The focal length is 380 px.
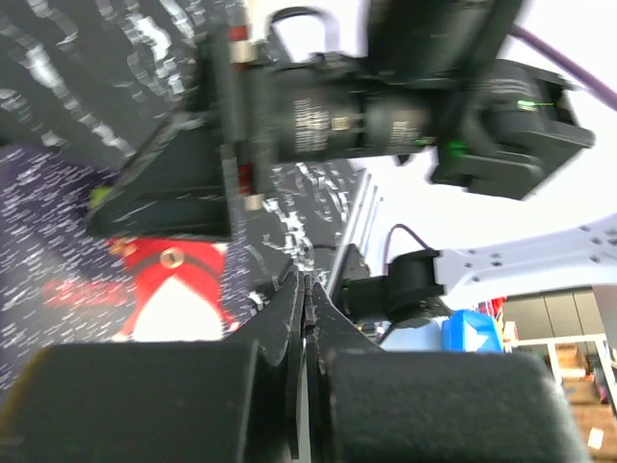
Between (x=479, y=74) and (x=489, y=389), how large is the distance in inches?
7.94

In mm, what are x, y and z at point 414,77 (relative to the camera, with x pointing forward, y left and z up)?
(192, -54, 81)

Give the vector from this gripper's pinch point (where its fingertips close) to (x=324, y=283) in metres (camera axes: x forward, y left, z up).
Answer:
(0.364, -0.022, -0.046)

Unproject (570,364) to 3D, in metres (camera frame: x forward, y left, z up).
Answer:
(3.499, -2.450, -1.215)

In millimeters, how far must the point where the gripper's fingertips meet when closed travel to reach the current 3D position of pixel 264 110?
92

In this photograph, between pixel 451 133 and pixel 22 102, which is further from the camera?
pixel 22 102

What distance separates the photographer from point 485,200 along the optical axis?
751 mm

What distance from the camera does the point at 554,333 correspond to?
370.0cm

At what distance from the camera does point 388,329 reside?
0.48 metres

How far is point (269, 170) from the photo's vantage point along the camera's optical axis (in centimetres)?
20.5

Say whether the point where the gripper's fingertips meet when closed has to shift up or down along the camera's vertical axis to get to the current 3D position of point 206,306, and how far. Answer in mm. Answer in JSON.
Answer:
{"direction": "down", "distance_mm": 29}

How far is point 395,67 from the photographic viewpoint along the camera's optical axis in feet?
0.63

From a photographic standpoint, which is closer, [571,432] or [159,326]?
[571,432]

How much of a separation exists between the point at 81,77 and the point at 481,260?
0.42 metres

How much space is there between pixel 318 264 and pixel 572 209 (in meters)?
0.53

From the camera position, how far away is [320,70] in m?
0.20

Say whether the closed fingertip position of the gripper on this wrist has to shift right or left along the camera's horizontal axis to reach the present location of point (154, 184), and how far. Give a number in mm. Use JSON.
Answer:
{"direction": "left", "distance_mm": 76}

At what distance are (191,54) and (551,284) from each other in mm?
447

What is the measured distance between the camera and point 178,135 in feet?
0.58

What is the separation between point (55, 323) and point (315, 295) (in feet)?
0.45

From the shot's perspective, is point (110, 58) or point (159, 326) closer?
point (159, 326)

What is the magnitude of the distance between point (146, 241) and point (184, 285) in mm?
38

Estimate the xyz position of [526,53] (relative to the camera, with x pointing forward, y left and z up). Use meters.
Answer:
(0.516, -0.301, 0.252)

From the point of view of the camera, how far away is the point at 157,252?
0.23 metres

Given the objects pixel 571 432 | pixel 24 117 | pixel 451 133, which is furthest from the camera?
pixel 24 117

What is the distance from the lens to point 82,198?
0.20 metres

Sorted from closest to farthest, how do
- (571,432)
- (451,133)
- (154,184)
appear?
(571,432), (154,184), (451,133)
